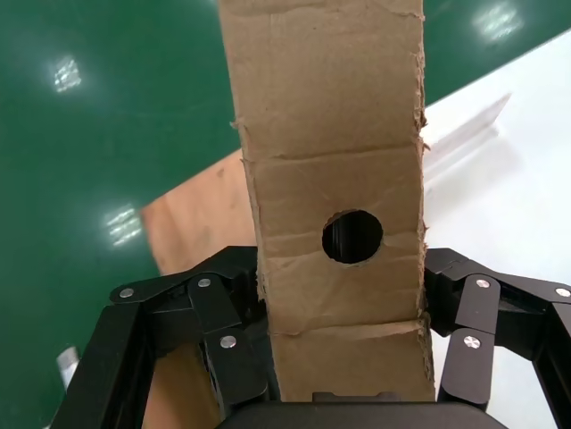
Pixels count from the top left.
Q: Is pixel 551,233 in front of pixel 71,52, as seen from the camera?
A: Yes
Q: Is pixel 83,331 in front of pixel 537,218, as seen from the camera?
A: No
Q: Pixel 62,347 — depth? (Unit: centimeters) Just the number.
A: 64.9
